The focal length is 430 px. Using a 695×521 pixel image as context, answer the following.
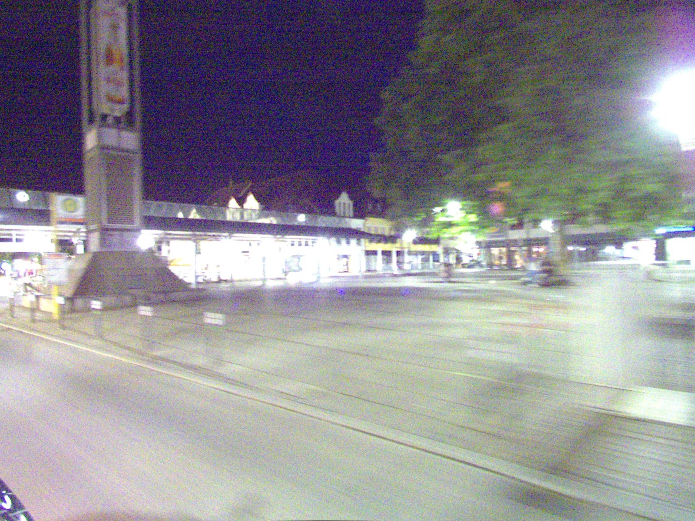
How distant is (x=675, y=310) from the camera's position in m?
12.1

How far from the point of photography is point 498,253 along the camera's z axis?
61.0 m

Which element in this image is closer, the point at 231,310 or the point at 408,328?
the point at 408,328

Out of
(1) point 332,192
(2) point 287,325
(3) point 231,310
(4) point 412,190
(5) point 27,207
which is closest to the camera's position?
(2) point 287,325

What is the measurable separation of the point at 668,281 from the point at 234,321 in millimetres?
23009

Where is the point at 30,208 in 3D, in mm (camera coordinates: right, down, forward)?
(-16292, -2581, 21505)

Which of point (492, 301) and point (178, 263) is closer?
point (492, 301)

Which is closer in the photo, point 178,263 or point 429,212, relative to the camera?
point 429,212

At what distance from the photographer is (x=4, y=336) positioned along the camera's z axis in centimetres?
978

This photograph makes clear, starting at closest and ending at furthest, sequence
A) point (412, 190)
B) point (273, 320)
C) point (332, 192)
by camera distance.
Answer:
point (273, 320), point (412, 190), point (332, 192)

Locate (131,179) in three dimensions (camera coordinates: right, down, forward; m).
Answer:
(-8.62, -3.15, 16.87)

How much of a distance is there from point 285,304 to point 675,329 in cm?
1032

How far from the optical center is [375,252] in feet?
192

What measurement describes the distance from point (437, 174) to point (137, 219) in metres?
13.5

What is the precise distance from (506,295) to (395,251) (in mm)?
43934

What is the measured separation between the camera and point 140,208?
17.0 m

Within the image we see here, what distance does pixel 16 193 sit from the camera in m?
21.7

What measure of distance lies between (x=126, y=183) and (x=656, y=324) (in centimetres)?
1746

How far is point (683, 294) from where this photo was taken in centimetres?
1713

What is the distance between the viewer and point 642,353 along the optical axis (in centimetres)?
685

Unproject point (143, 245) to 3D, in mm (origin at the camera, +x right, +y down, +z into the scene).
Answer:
(-8256, -591, 17150)

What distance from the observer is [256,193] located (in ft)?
197

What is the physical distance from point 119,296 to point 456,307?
11353 millimetres
